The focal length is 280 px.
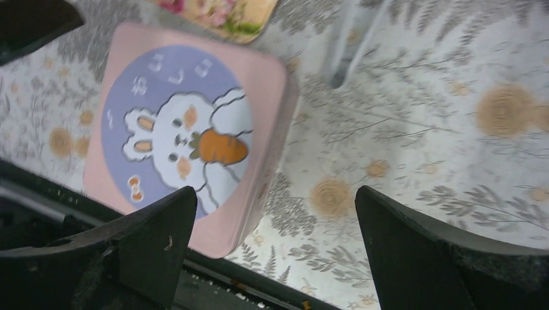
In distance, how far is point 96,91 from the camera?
348mm

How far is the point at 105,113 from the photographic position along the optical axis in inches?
10.79

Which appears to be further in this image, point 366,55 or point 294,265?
point 294,265

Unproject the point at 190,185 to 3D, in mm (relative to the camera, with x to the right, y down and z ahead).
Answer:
(-79, 24, 254)

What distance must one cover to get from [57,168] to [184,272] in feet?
0.737

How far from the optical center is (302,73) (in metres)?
0.285

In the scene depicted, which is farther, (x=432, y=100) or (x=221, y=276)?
(x=221, y=276)

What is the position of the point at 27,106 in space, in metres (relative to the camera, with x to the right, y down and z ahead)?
(-0.341, -0.070, 0.378)

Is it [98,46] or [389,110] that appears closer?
[389,110]

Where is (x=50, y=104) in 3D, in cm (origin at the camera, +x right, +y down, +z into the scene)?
(-30.1, -7.2, 36.8)

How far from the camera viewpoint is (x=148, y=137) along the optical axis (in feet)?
0.861

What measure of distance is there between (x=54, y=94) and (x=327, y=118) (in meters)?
0.357

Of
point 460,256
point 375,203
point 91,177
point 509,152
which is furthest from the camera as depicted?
point 91,177

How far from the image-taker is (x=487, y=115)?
9.74 inches

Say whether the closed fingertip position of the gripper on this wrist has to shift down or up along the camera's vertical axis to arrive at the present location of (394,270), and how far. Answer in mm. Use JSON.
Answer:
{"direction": "down", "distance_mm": 22}

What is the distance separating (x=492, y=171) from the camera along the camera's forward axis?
0.818 feet

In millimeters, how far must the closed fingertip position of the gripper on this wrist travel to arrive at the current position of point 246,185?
97

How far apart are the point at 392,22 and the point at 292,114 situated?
0.127 meters

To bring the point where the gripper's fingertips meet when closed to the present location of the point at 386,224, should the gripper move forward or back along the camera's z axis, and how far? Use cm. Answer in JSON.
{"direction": "back", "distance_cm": 4.2}

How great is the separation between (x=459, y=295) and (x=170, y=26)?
1.155ft

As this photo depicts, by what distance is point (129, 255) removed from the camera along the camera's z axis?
3.28 inches

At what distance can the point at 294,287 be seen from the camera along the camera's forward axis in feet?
0.991

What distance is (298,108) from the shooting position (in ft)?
0.949

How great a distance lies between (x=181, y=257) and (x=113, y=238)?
2.06 inches

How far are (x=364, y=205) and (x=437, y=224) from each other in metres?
0.044

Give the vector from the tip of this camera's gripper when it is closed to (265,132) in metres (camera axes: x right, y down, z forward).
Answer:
(-0.009, -0.040, 0.087)

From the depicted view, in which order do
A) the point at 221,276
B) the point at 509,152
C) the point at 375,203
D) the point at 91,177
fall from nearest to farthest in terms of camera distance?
the point at 375,203
the point at 509,152
the point at 91,177
the point at 221,276
